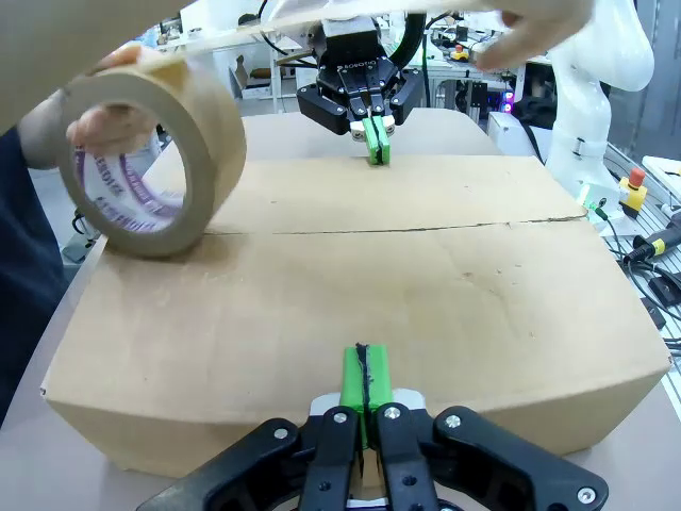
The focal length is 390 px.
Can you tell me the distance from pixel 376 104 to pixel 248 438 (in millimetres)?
299

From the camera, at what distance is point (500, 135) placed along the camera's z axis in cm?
176.4

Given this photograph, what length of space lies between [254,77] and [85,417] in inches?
199.47

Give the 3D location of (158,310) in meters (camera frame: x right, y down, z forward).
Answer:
(-0.100, 0.028, 0.196)

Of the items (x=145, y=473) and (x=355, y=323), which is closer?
(x=355, y=323)

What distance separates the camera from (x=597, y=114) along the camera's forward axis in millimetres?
539

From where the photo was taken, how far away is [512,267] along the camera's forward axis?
0.699ft

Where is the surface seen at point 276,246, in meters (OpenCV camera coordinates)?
(-0.038, -0.009, 0.235)

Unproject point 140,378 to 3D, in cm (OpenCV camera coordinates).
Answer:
(-9.4, 5.6, 16.2)

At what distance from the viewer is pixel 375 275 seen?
213 millimetres

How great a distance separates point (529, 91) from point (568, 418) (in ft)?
7.882

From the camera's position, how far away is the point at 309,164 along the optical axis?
0.324m

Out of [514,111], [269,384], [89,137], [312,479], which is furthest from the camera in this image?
[514,111]

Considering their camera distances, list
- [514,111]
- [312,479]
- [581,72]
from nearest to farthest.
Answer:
1. [312,479]
2. [581,72]
3. [514,111]

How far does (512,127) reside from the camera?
5.639 ft

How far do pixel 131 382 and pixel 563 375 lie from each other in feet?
0.674

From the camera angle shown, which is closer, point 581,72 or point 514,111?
point 581,72

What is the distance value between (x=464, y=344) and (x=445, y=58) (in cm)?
219.0

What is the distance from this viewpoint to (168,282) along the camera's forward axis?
0.215m

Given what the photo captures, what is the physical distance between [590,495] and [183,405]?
158 millimetres

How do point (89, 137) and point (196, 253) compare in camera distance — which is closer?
point (89, 137)

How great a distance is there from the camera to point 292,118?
2.386ft

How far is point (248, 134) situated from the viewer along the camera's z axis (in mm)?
673
